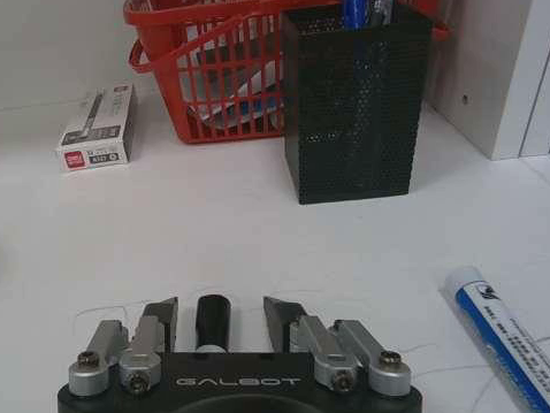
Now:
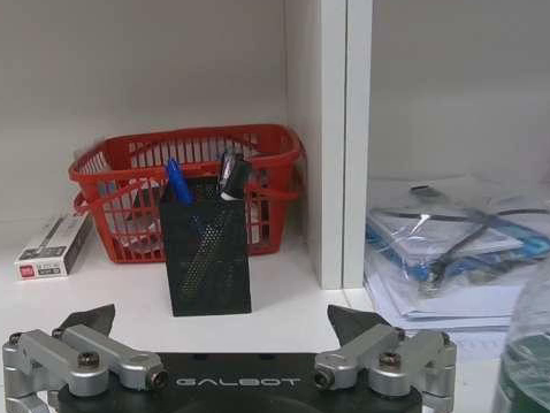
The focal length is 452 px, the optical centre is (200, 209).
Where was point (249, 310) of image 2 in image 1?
[405, 190]
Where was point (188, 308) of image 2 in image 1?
[321, 192]
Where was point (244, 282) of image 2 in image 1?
[404, 151]
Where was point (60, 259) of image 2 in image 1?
[118, 141]
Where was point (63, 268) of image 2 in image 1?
[123, 153]
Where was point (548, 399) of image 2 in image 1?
out of view
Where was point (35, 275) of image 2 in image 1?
[85, 164]
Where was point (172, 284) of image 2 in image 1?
[299, 159]
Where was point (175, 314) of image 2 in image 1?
[303, 201]
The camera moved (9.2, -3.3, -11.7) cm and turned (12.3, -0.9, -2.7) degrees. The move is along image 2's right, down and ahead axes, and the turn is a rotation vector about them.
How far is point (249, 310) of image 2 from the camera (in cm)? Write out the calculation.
Match in image 1: (405, 190)
Lens distortion: small
Corrected for the turn = (405, 190) rotated by (-12.3, 0.9, 2.7) degrees = (415, 298)
Shift in x = 415 − 249 = 166 px
Pixels from centre = 415 − 200 = 215 px
Depth = (focal length × move right − pixels from centre × move ahead) ÷ shift = (452 × 9.2 − 215 × (-11.7)) ÷ 166 = (4158.4 − (-2515.5)) ÷ 166 = 6673.9 ÷ 166 = 40.2 cm
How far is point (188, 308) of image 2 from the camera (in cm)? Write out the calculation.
Match in image 1: (321, 192)
Lens distortion: small
Corrected for the turn = (321, 192) rotated by (-12.3, 0.9, 2.7) degrees = (329, 296)
Shift in x = 329 − 188 = 141 px
Pixels from centre = 329 − 200 = 129 px
Depth = (focal length × move right − pixels from centre × move ahead) ÷ shift = (452 × 9.2 − 129 × (-11.7)) ÷ 141 = (4158.4 − (-1509.3)) ÷ 141 = 5667.7 ÷ 141 = 40.2 cm
